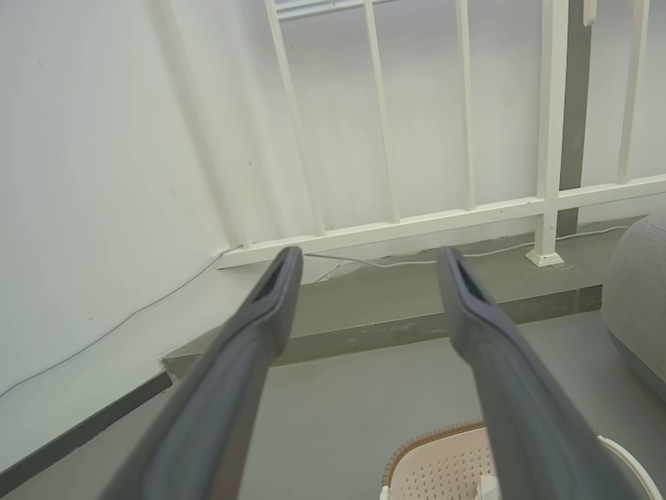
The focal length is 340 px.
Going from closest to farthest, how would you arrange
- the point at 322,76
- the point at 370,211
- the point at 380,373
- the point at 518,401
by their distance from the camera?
1. the point at 518,401
2. the point at 380,373
3. the point at 322,76
4. the point at 370,211

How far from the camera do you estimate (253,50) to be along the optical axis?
79.6 centimetres

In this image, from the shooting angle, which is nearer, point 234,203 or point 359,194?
point 234,203

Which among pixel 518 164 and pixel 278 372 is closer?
pixel 278 372

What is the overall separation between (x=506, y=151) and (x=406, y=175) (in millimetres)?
307

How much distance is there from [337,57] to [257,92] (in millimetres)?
228

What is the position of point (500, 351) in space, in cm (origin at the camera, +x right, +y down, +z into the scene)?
(3.6, 2.2, 7.1)

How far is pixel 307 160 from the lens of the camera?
75.0cm

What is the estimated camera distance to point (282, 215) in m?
0.955

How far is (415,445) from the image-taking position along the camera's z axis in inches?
17.73

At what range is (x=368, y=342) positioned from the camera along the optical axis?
799mm

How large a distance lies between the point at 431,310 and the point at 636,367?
0.390m

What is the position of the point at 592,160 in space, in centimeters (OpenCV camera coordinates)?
(77.4, -26.9, 93.5)

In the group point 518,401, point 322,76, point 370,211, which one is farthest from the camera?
point 370,211

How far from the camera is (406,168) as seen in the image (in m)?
0.981

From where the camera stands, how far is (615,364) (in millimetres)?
611

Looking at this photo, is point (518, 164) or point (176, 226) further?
point (518, 164)

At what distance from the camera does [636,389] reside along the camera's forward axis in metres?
0.554

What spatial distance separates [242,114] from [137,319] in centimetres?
52.2

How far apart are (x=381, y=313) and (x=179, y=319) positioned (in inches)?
18.88

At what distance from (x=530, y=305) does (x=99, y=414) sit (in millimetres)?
984

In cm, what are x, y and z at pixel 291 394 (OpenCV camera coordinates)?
(-8.8, 30.9, 73.9)

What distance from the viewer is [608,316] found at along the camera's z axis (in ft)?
1.890
